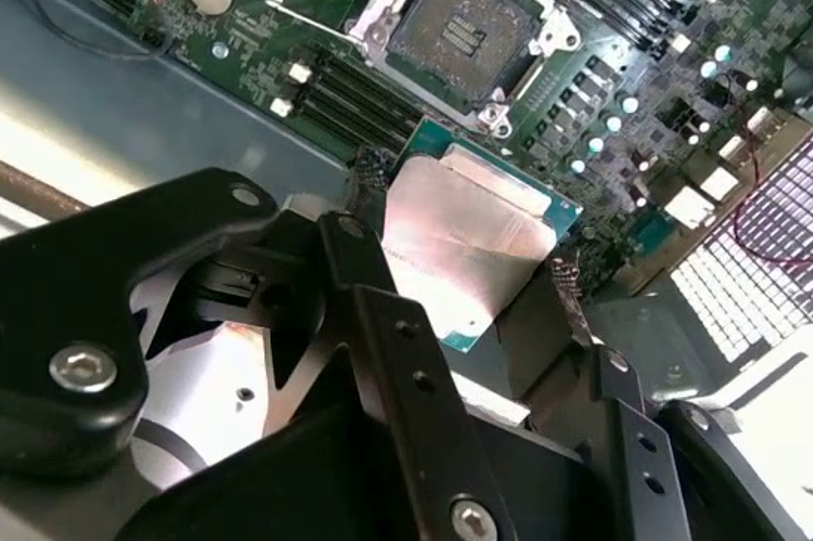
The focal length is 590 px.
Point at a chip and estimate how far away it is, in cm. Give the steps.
Position in the image: (461, 33)
Edge pixels: (414, 0), (513, 62)
Span in pixels = sqrt((513 - 414)^2 + (62 - 0)^2) = 117 px
True span: about 5.8 cm
Depth = focal length * true span / span in pixels = 590 * 5.8 / 117 = 29.2 cm
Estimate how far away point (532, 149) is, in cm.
31.8
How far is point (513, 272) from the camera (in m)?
0.147
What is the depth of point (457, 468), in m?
0.068
